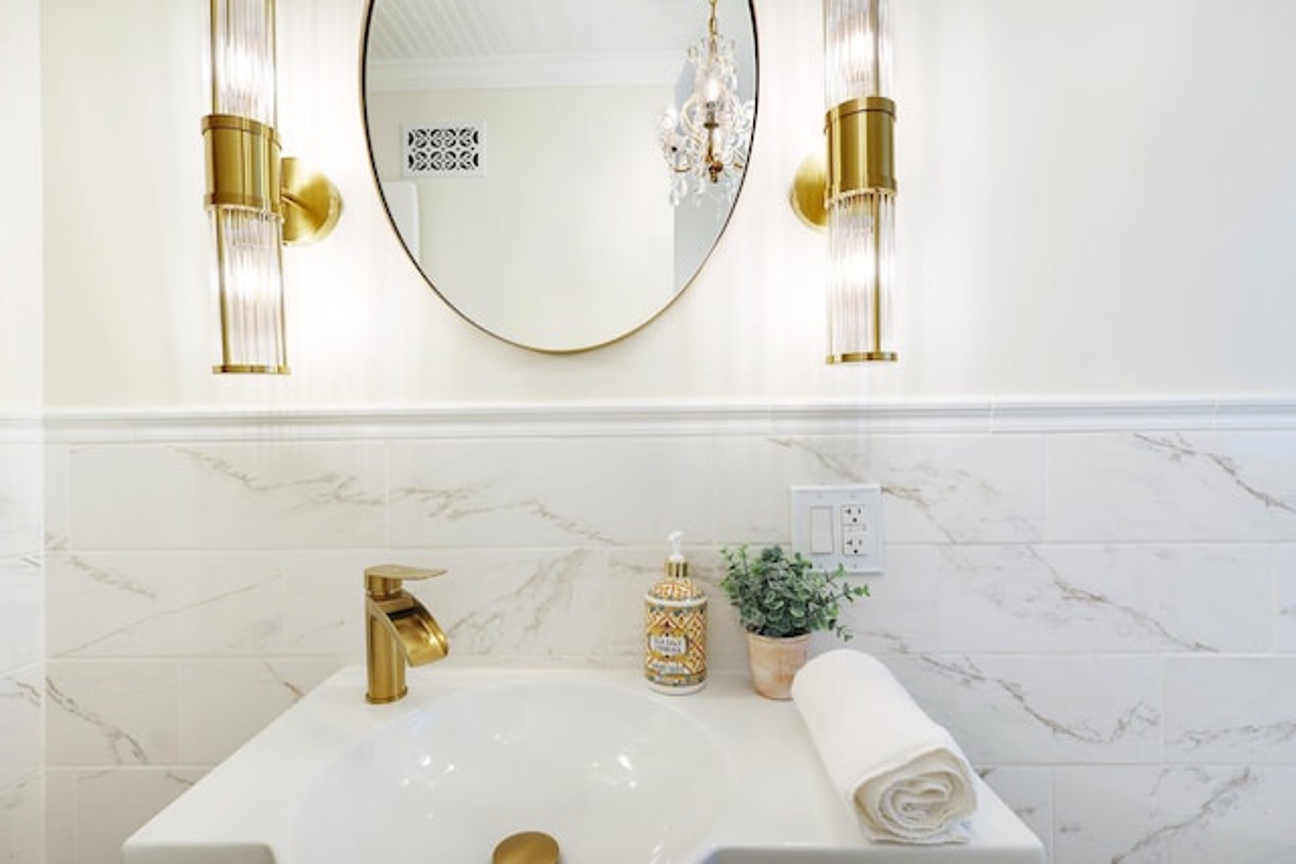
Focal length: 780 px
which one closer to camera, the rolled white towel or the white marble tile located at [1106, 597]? The rolled white towel.
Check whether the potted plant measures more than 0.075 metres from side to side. Yes.
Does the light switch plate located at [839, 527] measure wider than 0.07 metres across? Yes.
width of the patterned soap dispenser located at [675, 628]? 0.074 metres.
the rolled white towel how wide 0.104 metres.
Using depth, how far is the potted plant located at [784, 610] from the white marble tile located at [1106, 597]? 0.447 metres.
